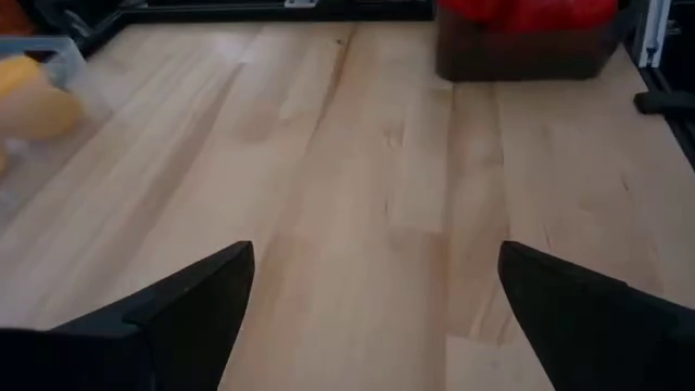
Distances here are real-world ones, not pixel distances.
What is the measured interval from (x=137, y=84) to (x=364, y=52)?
1.000 feet

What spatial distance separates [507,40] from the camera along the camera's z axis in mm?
351

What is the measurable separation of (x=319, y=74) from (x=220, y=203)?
0.213 meters

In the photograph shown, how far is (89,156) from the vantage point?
37.7 cm

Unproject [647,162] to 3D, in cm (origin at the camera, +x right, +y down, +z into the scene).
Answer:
(25.6, -3.2, 29.9)

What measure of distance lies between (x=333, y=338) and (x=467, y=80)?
31.1cm

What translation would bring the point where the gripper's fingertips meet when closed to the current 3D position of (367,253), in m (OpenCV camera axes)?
(0.003, 0.023, 0.161)

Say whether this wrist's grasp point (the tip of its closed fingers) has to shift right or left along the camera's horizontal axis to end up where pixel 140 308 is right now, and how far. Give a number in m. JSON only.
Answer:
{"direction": "left", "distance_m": 0.049}

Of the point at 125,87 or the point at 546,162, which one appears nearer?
the point at 546,162

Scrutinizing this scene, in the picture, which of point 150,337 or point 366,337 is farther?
point 366,337

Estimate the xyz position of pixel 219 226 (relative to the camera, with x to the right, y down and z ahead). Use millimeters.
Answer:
(-111, 23, 301)

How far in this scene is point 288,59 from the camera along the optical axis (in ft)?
1.527

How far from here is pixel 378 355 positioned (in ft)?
0.733

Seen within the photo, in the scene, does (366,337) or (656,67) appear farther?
(656,67)

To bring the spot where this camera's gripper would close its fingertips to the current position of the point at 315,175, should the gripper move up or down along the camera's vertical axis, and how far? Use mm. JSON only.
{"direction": "up", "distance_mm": 41}

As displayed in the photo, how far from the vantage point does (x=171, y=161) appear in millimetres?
360

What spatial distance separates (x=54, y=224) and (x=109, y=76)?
10.36 inches

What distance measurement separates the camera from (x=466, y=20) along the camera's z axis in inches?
13.49

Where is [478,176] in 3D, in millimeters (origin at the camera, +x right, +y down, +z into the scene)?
(113, -20, 308)

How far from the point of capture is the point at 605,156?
0.307 metres

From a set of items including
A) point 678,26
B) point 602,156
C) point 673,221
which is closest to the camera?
point 673,221

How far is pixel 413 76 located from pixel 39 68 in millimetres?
400

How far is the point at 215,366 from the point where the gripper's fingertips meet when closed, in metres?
0.054

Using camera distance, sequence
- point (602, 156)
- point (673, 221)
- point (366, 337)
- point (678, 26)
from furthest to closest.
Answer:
point (678, 26) > point (602, 156) > point (673, 221) > point (366, 337)

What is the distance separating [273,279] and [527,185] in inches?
8.76

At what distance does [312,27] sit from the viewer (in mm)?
515

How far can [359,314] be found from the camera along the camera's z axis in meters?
0.241
